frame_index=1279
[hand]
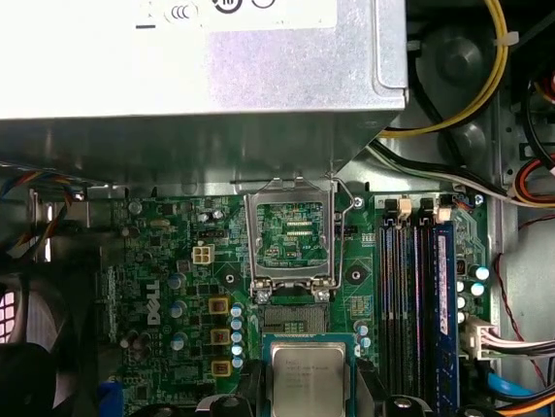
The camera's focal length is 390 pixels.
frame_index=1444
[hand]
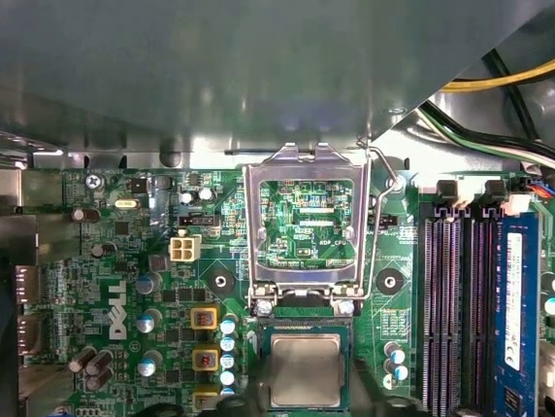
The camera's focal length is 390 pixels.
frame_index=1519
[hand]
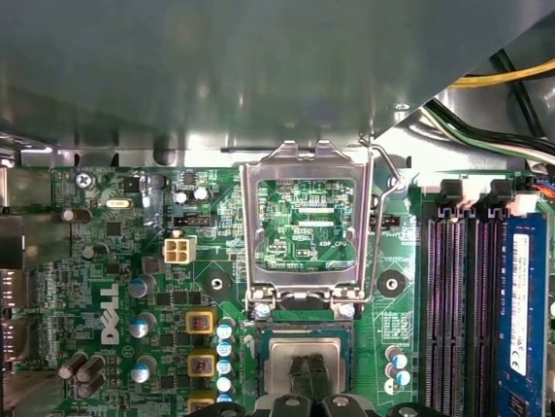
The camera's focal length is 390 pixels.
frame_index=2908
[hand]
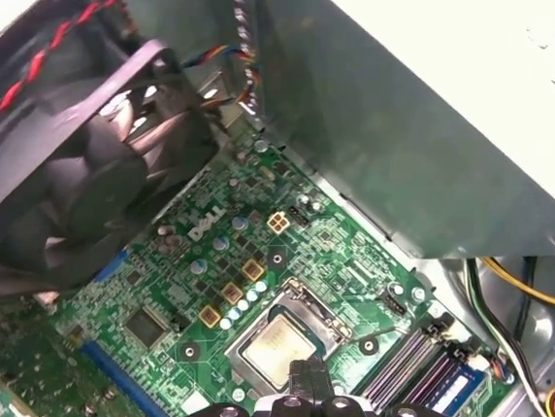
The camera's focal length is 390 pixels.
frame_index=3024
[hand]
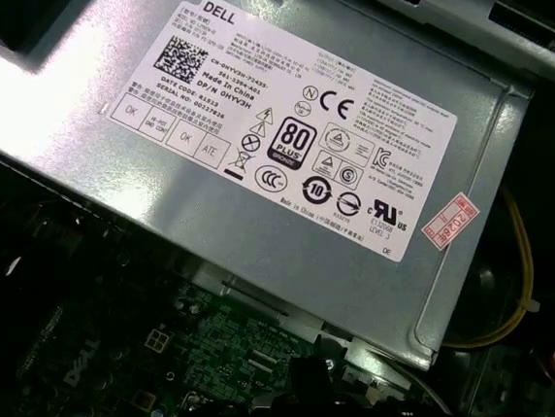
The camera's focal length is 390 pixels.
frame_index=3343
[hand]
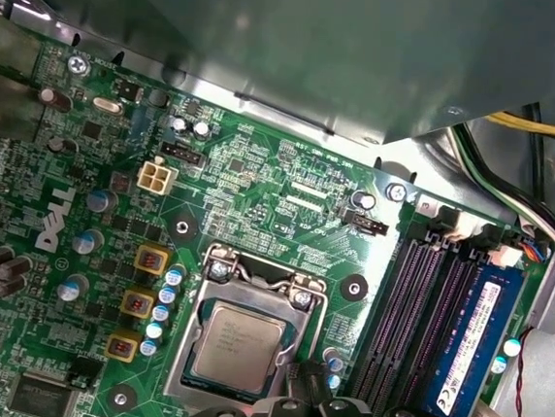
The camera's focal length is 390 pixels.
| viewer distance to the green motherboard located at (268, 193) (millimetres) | 156 |
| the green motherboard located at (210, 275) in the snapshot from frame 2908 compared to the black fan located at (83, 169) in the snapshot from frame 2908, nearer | black fan |
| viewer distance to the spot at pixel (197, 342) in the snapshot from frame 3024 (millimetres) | 216 |
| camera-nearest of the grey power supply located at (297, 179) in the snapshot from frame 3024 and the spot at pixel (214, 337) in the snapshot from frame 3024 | grey power supply located at (297, 179) in the snapshot from frame 3024 |
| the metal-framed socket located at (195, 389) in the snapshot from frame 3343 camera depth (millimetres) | 152 |
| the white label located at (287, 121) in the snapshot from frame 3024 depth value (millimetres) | 96 |
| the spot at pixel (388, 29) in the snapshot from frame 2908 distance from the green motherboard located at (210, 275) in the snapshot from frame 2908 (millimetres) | 173 |
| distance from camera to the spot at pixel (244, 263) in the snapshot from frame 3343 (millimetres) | 155 |
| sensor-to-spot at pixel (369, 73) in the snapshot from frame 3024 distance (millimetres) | 101 |
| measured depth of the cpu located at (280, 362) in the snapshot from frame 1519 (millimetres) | 157 |
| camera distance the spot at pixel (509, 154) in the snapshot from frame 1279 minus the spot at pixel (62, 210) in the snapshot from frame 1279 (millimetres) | 48 |
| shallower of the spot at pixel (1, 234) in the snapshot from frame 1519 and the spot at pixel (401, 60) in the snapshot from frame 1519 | spot at pixel (401, 60) in the snapshot from frame 1519 |
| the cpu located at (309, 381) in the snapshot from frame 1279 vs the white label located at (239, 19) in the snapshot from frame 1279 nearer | white label |
